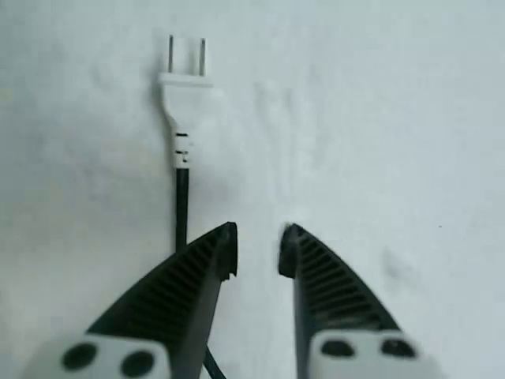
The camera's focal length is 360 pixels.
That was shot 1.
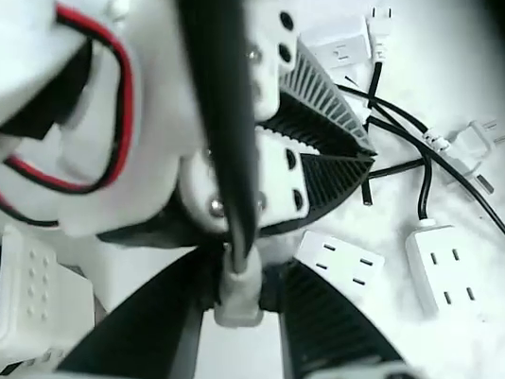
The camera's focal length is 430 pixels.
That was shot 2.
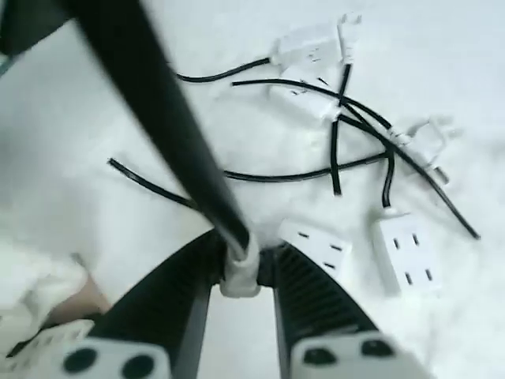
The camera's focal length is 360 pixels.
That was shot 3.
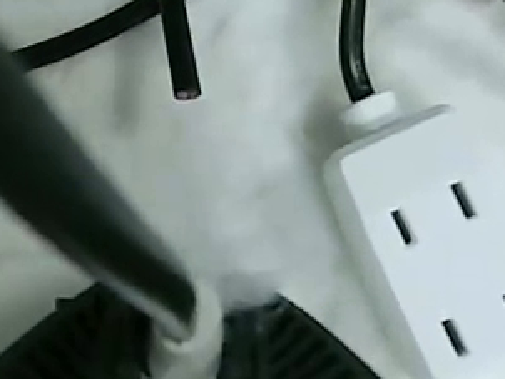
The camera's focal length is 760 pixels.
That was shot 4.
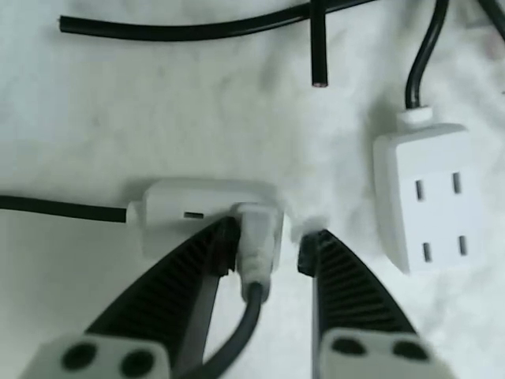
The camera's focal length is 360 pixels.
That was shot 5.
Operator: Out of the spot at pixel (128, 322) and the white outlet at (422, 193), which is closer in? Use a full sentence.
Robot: Of the white outlet at (422, 193) and the spot at pixel (128, 322), the one nearer the lens is the spot at pixel (128, 322).
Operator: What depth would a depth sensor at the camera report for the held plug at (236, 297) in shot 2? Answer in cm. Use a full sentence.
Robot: The z-distance from the camera to the held plug at (236, 297) in shot 2 is 12.3 cm.
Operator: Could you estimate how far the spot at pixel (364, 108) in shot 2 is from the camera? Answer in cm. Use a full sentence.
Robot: The distance from the camera to the spot at pixel (364, 108) in shot 2 is 30.2 cm.
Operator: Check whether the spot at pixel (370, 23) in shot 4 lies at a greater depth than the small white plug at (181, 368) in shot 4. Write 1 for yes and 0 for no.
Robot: 1
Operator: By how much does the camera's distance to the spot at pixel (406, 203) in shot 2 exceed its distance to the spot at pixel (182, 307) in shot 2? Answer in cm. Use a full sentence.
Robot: The spot at pixel (406, 203) in shot 2 is farther from the camera than the spot at pixel (182, 307) in shot 2 by 16.7 cm.
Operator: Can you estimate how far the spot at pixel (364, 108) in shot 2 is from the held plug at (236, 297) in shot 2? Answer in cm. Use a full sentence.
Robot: The held plug at (236, 297) in shot 2 and the spot at pixel (364, 108) in shot 2 are 21.6 cm apart.
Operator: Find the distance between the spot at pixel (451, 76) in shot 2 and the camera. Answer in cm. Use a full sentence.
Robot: The distance between the lens and the spot at pixel (451, 76) in shot 2 is 30.5 cm.
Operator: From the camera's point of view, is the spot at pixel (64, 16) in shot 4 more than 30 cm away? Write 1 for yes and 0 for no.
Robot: 0
